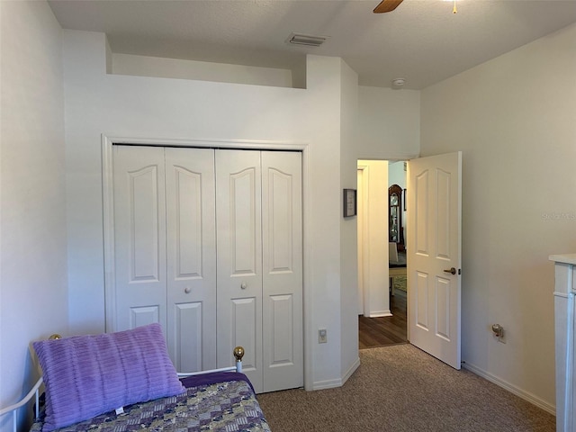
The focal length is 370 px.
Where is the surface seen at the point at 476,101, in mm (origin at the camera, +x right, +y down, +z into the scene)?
(1683, -1024, 3316)

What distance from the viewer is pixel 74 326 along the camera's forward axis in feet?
8.48

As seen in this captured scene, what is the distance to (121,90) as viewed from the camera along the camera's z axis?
8.75 feet

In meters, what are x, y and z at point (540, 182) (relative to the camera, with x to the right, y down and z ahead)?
(1.88, -0.25, 2.77)

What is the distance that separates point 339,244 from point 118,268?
1.73 m

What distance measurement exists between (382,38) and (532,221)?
1788 millimetres

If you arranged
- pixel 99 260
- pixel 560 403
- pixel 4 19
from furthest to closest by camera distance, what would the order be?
pixel 99 260 > pixel 560 403 > pixel 4 19

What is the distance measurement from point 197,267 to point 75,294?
0.85m

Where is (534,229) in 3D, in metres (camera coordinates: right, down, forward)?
(1.87, 0.10, 2.82)

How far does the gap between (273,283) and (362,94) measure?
2.13 meters

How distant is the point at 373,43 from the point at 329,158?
92 cm

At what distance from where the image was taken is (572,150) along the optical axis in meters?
2.55

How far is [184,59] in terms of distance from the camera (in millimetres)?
3107

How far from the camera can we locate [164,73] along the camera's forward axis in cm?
306

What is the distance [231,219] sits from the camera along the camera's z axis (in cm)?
295

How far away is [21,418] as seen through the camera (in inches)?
67.9

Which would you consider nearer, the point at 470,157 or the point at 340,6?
the point at 340,6

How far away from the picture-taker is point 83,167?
2590 mm

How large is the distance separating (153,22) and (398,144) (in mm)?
2583

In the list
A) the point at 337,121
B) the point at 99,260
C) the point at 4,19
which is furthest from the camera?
the point at 337,121

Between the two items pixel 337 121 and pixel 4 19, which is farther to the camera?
pixel 337 121

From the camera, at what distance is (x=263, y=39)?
2.72 metres

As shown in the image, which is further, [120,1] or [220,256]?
[220,256]
